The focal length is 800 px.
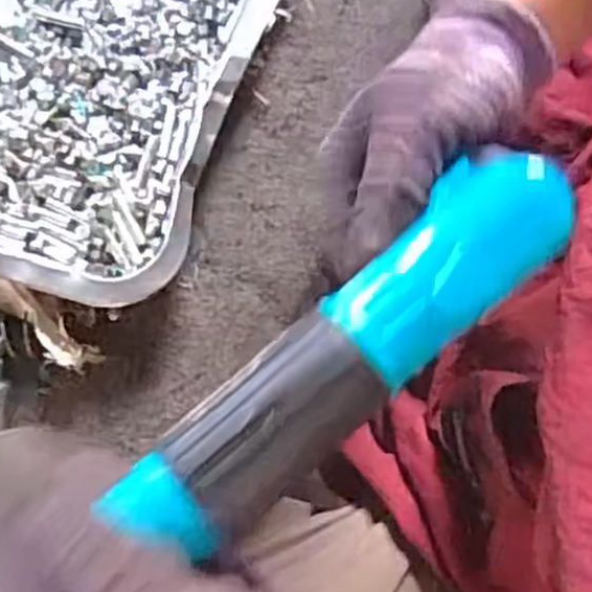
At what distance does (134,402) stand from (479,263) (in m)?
0.194

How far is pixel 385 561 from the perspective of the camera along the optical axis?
50.2 cm

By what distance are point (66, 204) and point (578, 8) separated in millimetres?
240

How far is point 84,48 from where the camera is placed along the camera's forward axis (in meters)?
0.412

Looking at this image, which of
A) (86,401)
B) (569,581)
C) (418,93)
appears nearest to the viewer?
(569,581)

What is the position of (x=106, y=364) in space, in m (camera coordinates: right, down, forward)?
(-0.085, 0.031, 0.362)

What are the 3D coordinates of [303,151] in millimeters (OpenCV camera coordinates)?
(4, -72, 398)

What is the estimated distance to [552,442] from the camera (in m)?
0.267

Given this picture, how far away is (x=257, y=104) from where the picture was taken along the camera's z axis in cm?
40.6

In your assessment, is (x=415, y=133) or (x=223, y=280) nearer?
(x=415, y=133)

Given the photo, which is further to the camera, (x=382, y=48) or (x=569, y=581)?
(x=382, y=48)

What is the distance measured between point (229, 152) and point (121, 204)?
62 millimetres

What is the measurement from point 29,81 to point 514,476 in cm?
31.5

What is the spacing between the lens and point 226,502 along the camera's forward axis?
210 millimetres

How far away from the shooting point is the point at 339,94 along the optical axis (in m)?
0.405

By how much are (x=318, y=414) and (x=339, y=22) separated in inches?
10.74

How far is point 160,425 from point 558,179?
208 millimetres

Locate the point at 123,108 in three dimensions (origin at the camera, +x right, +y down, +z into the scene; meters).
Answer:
(-0.085, -0.093, 0.397)

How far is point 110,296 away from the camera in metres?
0.342

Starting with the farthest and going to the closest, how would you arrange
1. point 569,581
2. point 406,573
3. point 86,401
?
point 406,573 → point 86,401 → point 569,581

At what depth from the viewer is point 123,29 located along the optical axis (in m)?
0.414

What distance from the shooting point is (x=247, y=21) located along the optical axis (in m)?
0.402

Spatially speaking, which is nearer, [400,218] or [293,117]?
[400,218]
